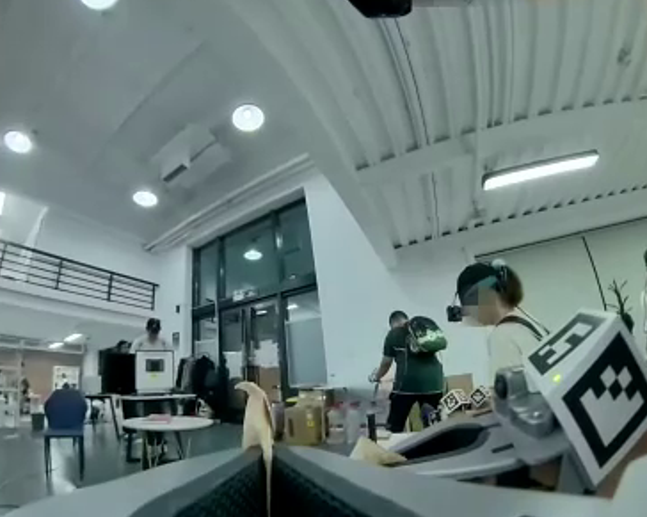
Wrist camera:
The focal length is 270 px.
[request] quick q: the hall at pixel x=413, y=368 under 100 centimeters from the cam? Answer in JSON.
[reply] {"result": false}
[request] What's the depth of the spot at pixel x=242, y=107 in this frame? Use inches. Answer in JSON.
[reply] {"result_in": 158.6}
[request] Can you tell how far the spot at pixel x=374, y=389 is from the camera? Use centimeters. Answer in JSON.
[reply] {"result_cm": 346.2}
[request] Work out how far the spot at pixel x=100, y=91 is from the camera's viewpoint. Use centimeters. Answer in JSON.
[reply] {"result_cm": 344.7}
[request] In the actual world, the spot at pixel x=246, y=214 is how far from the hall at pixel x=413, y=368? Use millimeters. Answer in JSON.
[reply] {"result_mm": 4491}
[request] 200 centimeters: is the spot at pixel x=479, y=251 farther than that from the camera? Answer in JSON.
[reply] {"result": true}
